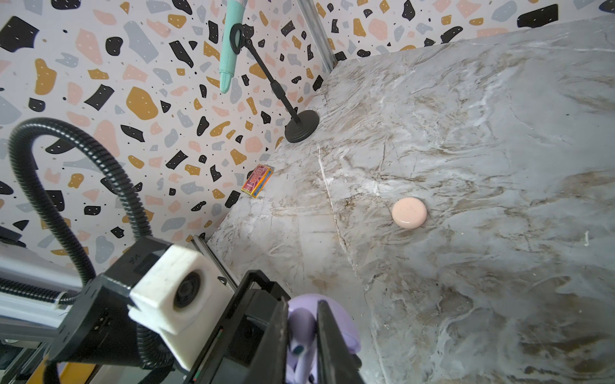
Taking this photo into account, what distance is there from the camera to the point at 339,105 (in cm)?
62.3

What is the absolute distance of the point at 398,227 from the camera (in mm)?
350

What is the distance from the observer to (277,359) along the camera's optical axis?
63 millimetres

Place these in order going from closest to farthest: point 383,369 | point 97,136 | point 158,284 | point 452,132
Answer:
point 158,284 → point 383,369 → point 452,132 → point 97,136

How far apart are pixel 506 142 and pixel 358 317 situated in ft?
1.113

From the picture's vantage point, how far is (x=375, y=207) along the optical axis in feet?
1.281

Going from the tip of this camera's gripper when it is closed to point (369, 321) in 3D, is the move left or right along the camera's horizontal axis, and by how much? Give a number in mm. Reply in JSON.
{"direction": "right", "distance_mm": 94}

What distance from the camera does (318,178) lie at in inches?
19.88

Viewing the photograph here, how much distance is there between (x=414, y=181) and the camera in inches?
14.87

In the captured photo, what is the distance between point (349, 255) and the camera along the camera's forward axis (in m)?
0.367

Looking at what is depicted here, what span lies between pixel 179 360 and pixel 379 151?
1.434ft

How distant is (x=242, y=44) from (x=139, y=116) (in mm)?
287

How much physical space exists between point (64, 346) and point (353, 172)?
0.437 metres

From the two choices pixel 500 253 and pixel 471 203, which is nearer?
pixel 500 253

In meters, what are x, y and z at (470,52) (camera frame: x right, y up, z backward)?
(0.367, 0.281, -0.471)

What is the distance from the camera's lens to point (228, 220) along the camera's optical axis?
0.601 meters

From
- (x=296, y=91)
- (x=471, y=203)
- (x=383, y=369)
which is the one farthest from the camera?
(x=296, y=91)

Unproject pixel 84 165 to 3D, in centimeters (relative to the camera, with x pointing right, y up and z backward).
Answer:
(-46.9, 4.8, -46.1)

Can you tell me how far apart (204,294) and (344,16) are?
78.7 cm

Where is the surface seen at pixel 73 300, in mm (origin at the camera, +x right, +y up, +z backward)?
(-233, -105, -218)

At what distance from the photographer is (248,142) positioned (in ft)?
2.254

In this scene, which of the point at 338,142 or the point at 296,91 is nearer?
the point at 338,142

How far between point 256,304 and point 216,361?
0.126ft

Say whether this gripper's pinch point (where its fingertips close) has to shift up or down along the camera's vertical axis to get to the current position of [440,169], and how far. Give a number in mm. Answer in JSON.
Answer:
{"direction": "up", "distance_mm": 82}

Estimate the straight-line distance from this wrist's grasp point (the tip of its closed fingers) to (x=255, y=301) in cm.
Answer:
8.2

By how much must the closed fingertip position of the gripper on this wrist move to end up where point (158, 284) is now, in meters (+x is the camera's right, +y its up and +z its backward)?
(-0.070, 0.007, -0.011)

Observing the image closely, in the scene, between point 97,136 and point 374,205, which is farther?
point 97,136
